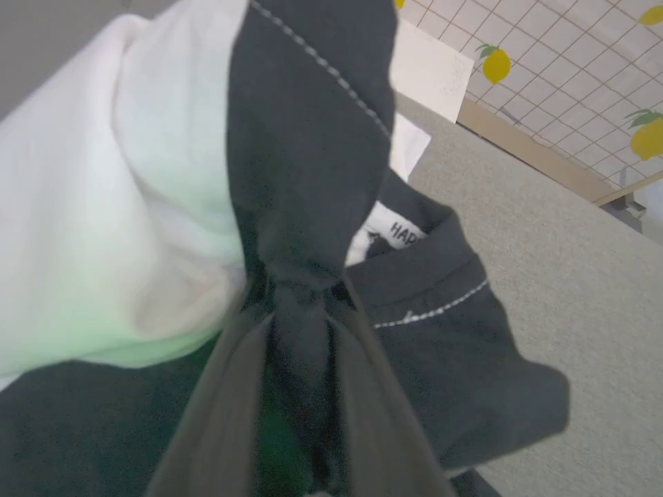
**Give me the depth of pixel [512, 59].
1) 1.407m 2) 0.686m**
2) 0.686m

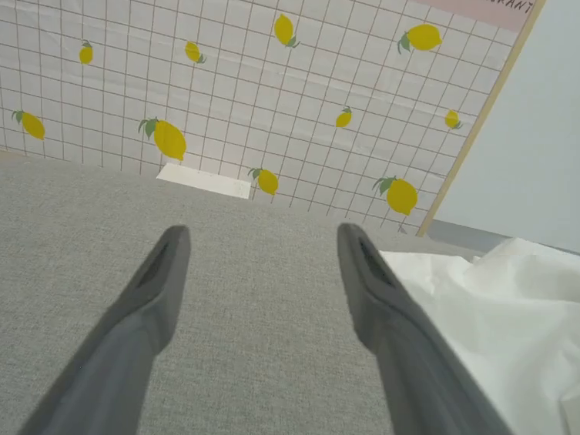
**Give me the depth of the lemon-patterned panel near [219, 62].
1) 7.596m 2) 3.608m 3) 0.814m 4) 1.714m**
3) 0.814m

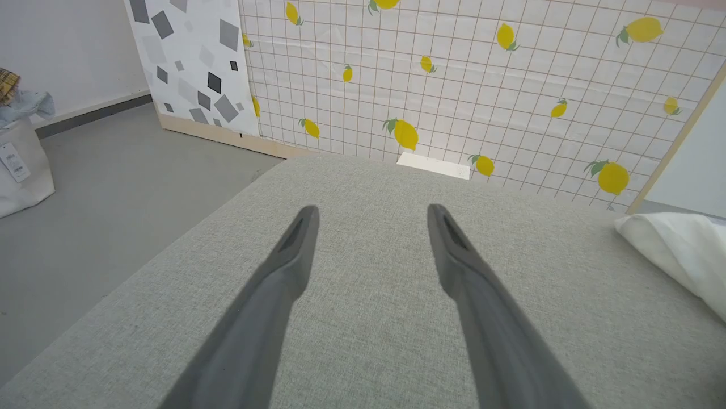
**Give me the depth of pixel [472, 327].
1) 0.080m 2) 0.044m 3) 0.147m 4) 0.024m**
1) 0.080m

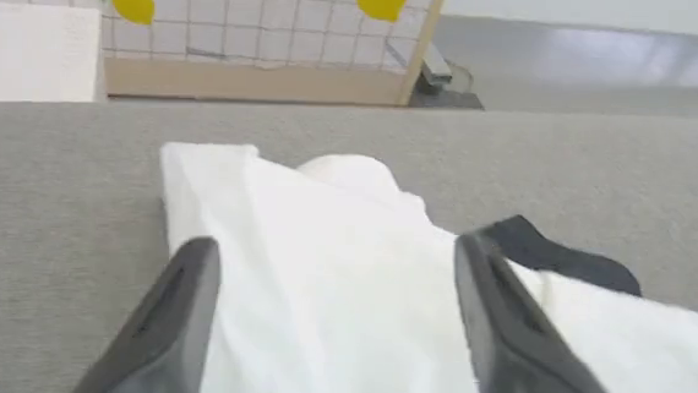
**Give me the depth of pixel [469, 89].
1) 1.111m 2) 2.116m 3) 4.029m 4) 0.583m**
1) 1.111m

